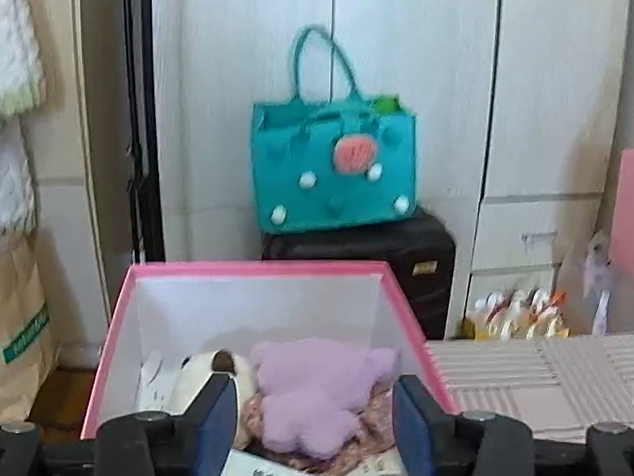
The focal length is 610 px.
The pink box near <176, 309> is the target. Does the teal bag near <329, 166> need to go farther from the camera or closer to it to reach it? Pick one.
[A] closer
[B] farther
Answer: [A] closer
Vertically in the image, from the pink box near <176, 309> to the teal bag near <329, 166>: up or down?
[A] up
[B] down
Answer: [A] up
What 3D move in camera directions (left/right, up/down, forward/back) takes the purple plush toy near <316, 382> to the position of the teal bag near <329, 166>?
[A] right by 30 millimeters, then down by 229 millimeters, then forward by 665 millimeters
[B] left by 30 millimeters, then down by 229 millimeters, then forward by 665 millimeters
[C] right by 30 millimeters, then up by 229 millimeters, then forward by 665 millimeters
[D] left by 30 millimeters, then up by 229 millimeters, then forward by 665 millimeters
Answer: [C] right by 30 millimeters, then up by 229 millimeters, then forward by 665 millimeters
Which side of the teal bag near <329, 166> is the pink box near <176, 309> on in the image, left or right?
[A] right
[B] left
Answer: [B] left
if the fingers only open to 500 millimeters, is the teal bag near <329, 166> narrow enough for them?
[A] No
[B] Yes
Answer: [B] Yes
